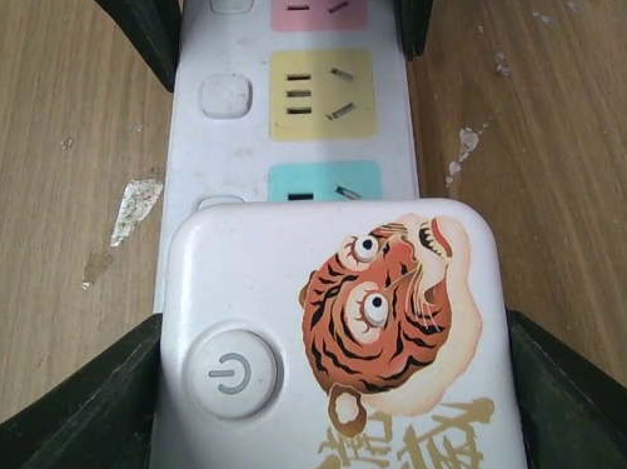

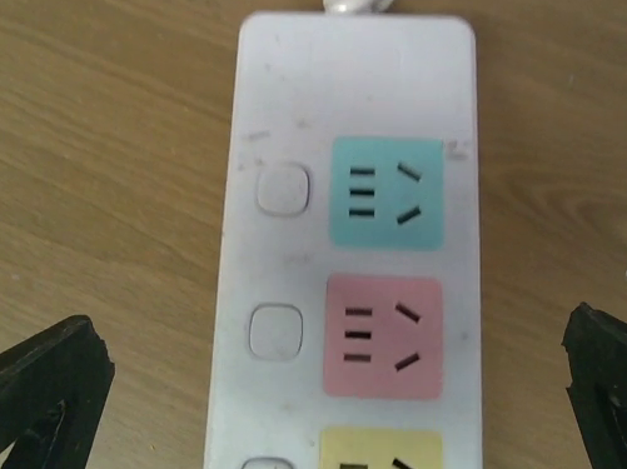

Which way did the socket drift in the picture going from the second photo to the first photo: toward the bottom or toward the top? Toward the top.
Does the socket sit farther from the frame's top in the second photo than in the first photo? Yes.
